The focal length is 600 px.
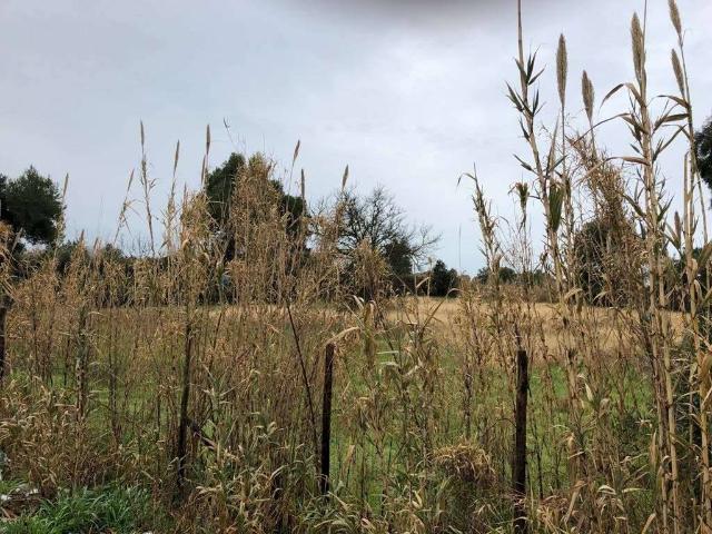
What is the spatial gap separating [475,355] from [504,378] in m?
0.30

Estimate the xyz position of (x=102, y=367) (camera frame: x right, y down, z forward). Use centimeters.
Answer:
(-171, 68, 405)

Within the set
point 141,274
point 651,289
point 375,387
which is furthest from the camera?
point 141,274

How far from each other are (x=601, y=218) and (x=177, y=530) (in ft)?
8.76

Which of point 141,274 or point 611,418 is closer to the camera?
point 611,418

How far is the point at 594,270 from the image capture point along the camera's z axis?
141 inches

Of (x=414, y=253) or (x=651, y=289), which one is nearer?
(x=651, y=289)

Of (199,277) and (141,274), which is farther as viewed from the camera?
(141,274)

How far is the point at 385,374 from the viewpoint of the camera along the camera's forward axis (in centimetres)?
252

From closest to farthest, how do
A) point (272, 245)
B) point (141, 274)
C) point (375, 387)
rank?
point (375, 387), point (272, 245), point (141, 274)

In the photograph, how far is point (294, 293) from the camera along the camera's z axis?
3.86 meters

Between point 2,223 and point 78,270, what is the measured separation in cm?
194

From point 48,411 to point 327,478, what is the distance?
1969mm

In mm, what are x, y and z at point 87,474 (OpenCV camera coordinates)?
(-1640, 1267, 3658)

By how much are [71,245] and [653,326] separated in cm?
590

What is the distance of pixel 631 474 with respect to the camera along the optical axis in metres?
2.28

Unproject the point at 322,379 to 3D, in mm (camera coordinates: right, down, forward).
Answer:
(-210, 697, 3701)

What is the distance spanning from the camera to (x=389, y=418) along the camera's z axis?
2.93m

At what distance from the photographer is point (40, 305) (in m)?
5.08

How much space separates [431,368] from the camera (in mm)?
2566

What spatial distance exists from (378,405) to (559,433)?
1416 mm

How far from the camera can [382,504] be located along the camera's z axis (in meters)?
2.87

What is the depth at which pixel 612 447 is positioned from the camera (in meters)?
2.26
